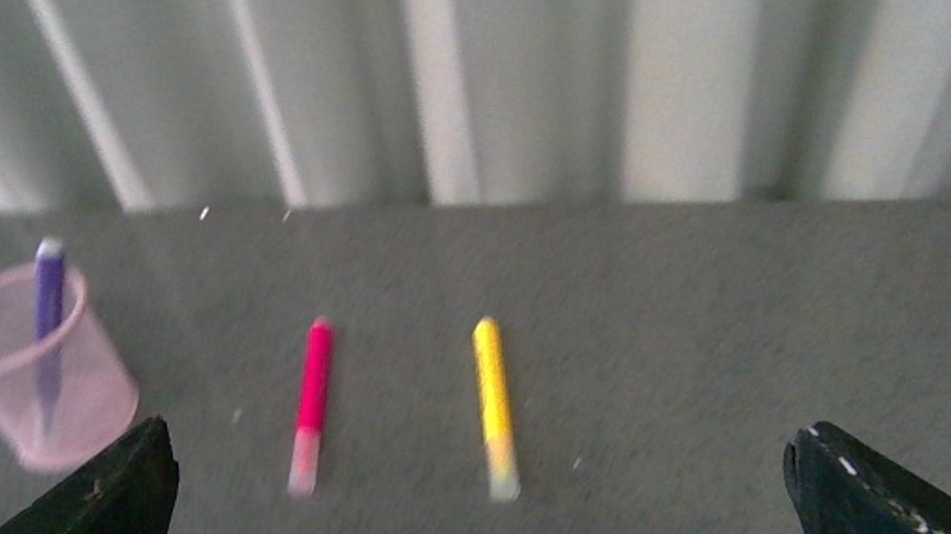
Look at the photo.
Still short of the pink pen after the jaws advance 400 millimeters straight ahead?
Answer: no
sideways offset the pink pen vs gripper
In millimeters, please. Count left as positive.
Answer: 71
